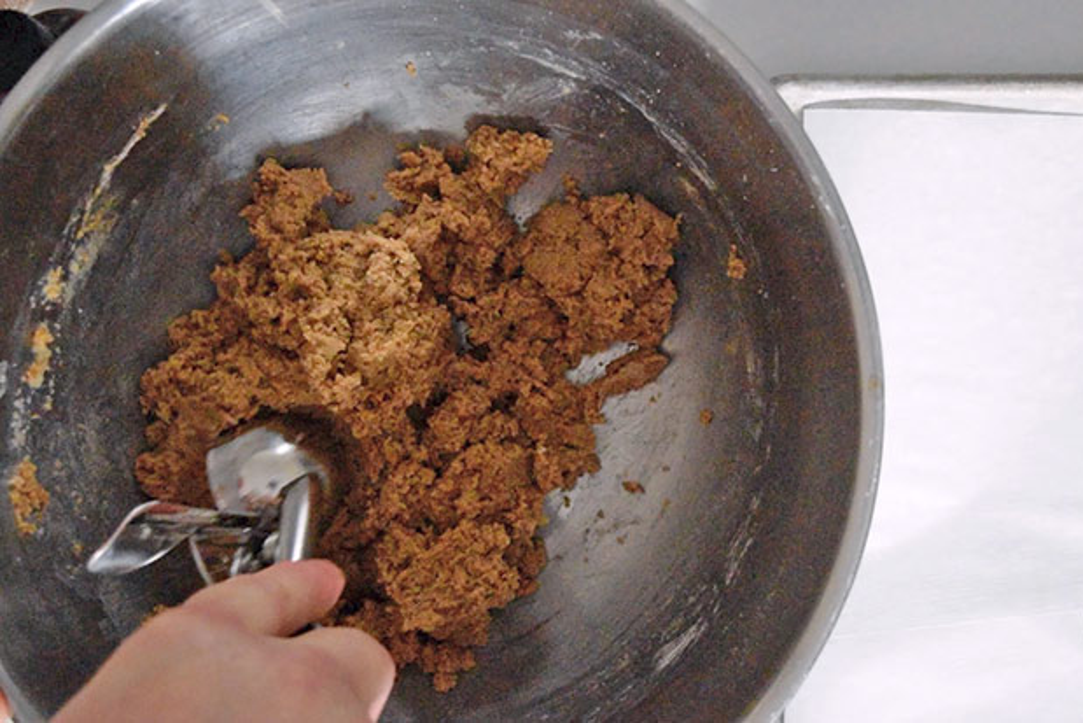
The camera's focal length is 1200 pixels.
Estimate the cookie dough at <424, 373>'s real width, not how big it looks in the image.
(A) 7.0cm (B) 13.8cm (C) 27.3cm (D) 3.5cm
B
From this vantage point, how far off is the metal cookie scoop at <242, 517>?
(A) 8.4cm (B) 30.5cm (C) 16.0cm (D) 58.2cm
B
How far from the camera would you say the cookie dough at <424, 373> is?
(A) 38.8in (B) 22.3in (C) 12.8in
C
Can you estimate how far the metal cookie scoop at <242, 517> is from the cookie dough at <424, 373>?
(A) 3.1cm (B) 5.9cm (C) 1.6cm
B
